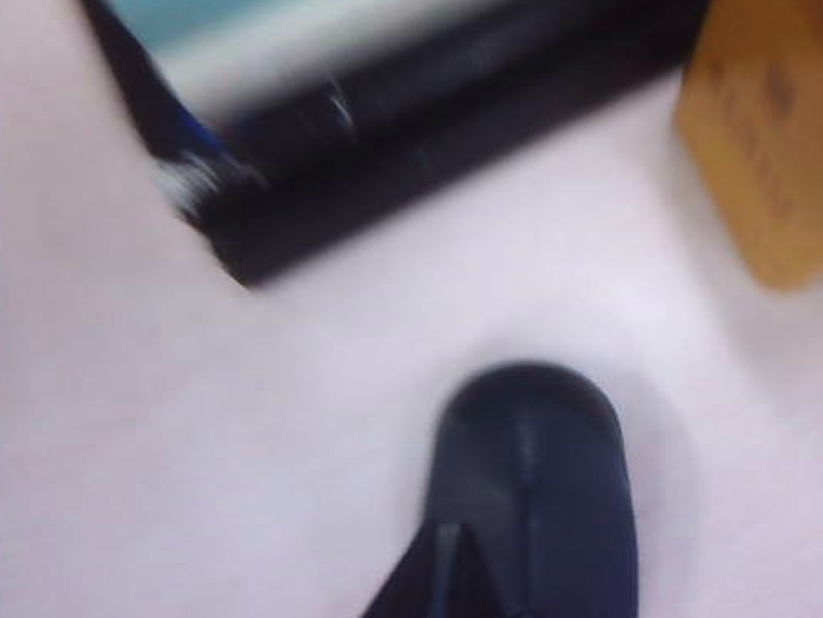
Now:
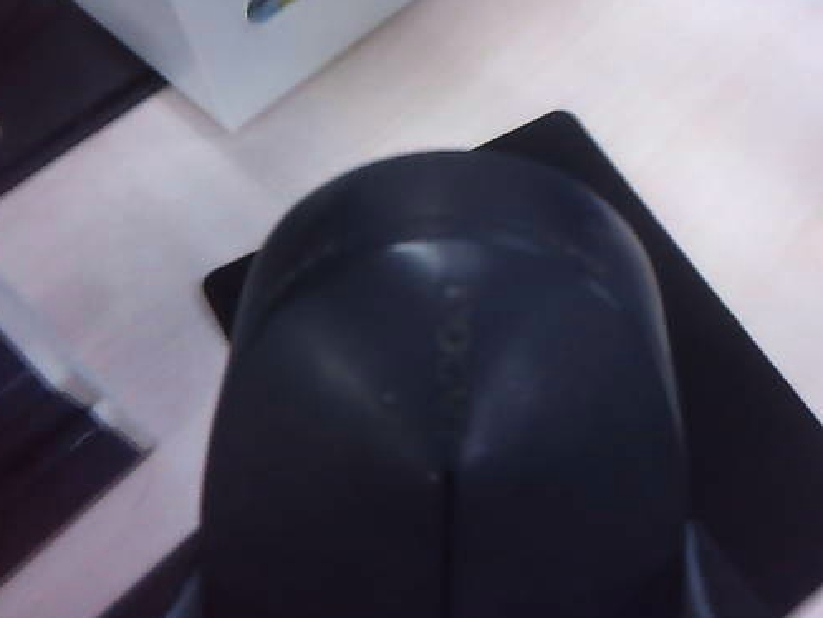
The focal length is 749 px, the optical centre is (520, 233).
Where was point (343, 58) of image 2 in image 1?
out of view
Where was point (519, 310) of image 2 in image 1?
moved
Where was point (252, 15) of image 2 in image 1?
out of view
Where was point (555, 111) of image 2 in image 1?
out of view
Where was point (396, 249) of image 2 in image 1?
moved
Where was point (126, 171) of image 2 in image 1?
out of view
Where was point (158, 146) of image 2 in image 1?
out of view
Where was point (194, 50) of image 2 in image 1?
out of view
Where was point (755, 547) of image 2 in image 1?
out of view
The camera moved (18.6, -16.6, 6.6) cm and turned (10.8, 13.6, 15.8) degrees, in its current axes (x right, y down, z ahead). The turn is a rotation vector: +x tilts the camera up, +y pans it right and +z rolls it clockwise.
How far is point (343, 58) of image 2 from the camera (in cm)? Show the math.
Match in image 1: out of view, so can't triangulate
Depth by eye ≈ 35.5 cm
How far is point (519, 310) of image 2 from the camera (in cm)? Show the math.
Match in image 1: it moved, so can't triangulate
Depth by eye ≈ 8.1 cm
